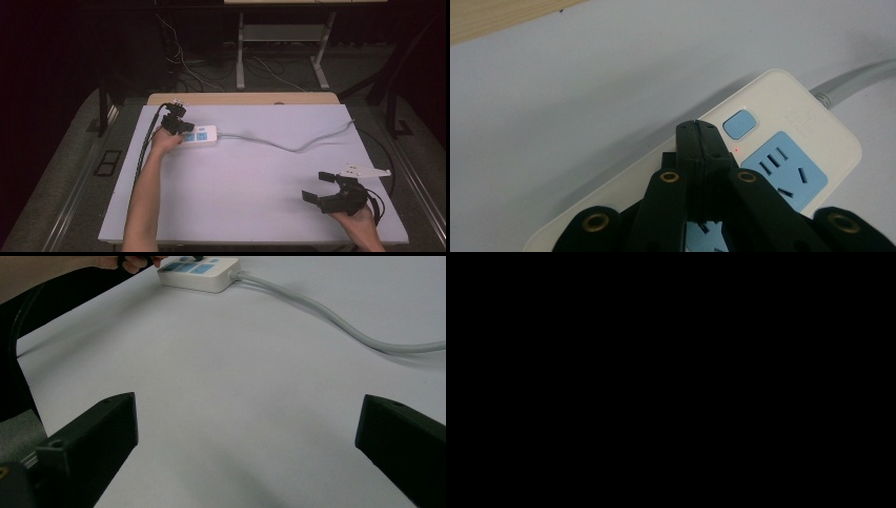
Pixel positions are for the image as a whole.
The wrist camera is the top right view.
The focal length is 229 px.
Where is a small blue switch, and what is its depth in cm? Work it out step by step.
Position in the image: (739, 124)
Endpoints: (732, 116), (746, 132)
Span in pixels = sqrt((746 - 732)**2 + (132 - 116)**2) = 21 px
True span ~ 1.1 cm
Depth = focal length * true span / span in pixels = 229 * 1.1 / 21 = 12.0 cm
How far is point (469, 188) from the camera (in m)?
0.12
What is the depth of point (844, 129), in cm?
12.7
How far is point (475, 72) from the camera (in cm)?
14.9
